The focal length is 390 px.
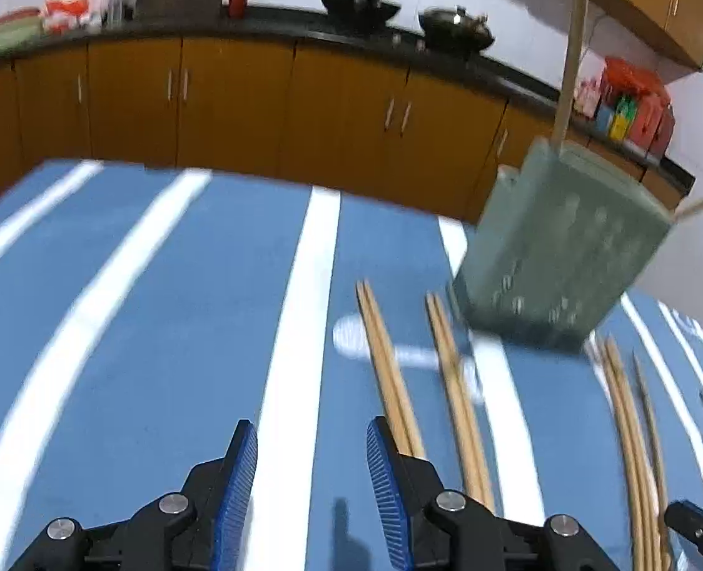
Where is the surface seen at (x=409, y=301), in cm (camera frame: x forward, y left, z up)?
(27.8, -4.2, -1.1)

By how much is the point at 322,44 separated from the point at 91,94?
839 mm

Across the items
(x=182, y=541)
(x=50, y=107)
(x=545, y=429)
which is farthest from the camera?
(x=50, y=107)

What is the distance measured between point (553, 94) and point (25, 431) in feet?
7.365

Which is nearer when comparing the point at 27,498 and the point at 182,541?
the point at 182,541

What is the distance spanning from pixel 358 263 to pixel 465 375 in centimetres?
11.9

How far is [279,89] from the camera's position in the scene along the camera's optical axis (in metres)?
1.163

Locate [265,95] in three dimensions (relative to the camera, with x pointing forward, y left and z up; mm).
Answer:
(1174, 271, 650)

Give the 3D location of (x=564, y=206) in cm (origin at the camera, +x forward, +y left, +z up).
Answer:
(20.5, -12.8, 5.0)

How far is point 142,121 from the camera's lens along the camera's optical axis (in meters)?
1.163

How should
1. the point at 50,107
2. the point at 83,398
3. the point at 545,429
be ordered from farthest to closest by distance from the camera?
the point at 50,107 → the point at 545,429 → the point at 83,398

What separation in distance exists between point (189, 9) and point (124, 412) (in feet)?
6.042

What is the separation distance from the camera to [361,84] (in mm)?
1174

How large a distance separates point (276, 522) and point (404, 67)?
1320 mm

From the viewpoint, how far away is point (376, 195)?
1.451 m

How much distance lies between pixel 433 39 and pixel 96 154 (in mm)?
1387

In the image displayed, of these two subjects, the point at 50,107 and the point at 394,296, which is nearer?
the point at 394,296

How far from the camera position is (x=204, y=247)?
0.884 ft

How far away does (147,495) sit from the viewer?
0.129 meters

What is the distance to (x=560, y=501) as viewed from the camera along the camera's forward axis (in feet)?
0.573

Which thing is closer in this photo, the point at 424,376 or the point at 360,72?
the point at 424,376

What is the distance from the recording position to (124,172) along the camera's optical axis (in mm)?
337

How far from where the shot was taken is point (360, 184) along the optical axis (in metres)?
1.415
